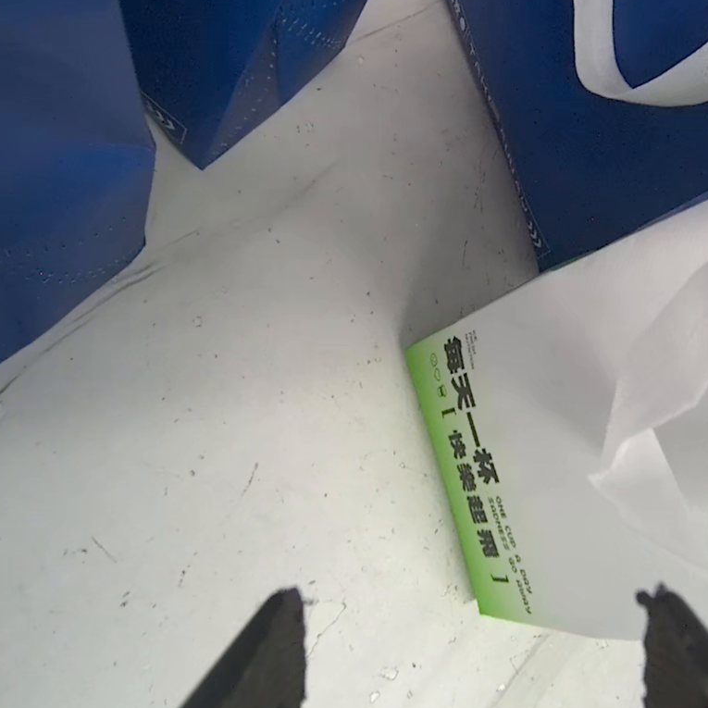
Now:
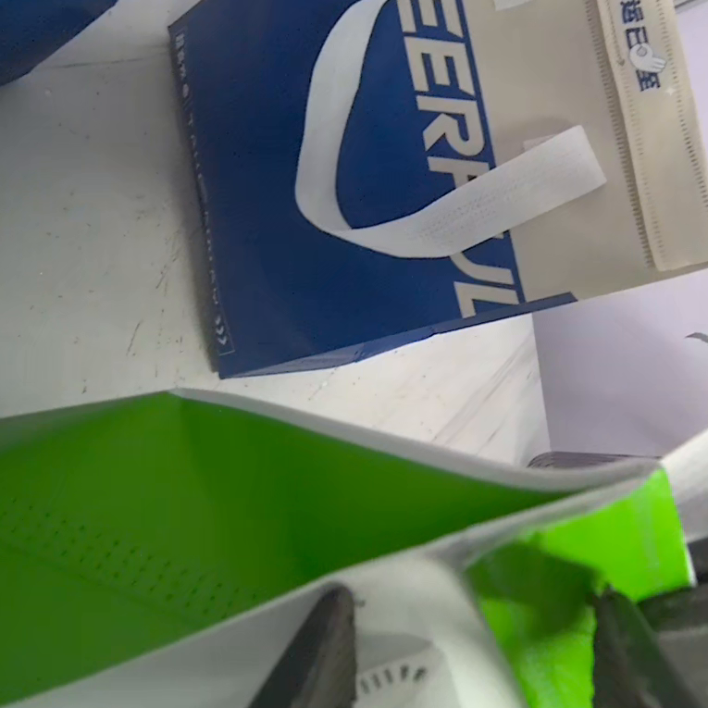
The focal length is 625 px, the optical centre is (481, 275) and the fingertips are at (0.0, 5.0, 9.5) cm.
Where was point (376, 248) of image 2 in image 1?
[665, 102]
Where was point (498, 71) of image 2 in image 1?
out of view
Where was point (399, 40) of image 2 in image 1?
out of view
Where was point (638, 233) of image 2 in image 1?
out of view
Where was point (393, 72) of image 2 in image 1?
out of view
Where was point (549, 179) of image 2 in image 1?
out of view
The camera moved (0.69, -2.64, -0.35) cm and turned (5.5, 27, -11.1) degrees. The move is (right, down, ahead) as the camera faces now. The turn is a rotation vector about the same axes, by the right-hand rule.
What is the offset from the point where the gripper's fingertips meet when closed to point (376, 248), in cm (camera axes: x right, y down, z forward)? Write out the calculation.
In image 1: (665, 102)
Lens distortion: small, but non-square pixels can throw off triangulation
Estimated depth: about 27.6 cm
Right of the camera = (x - centre x) * depth / focal length = (376 - 481) * 27.6 / 625 = -4.6 cm
Down from the camera = (y - centre y) * depth / focal length = (248 - 275) * 27.6 / 625 = -1.2 cm
From the fingertips = (right, down, depth) - fingertips = (-4.6, -1.2, 27.6) - (0.0, 5.0, 9.5) = (-4.6, -6.2, 18.1) cm
Would closing now pinch that exact spot? no
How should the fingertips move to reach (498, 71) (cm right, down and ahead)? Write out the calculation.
In image 1: out of view, so can't triangulate
Estimated depth: about 28.3 cm
Right of the camera: about 0.8 cm
Down from the camera: about -8.6 cm
From the fingertips = (right, down, depth) - fingertips = (0.8, -8.6, 28.3) - (0.0, 5.0, 9.5) = (0.8, -13.6, 18.8) cm
Would closing now pinch that exact spot? no
